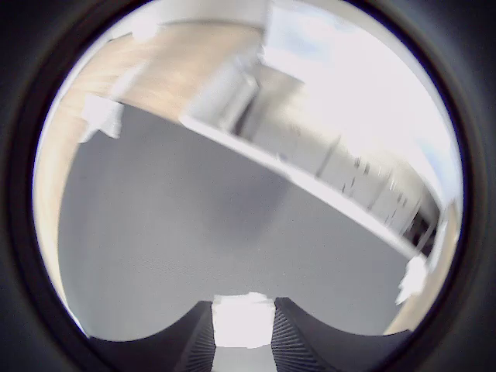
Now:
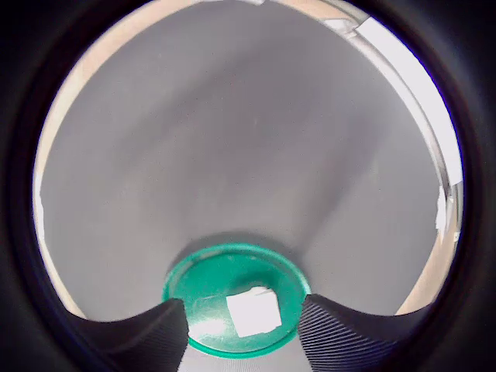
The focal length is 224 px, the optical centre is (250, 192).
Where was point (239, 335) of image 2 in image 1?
out of view
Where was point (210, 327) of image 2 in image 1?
out of view
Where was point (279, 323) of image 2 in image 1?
out of view
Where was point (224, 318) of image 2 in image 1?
out of view
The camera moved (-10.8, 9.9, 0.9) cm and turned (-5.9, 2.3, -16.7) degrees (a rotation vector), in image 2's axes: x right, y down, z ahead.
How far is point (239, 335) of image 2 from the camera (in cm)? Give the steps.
Match in image 1: out of view, so can't triangulate
Depth by eye ≈ 10.4 cm
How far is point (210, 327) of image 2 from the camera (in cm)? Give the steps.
Match in image 1: out of view, so can't triangulate
Depth by eye ≈ 10.2 cm
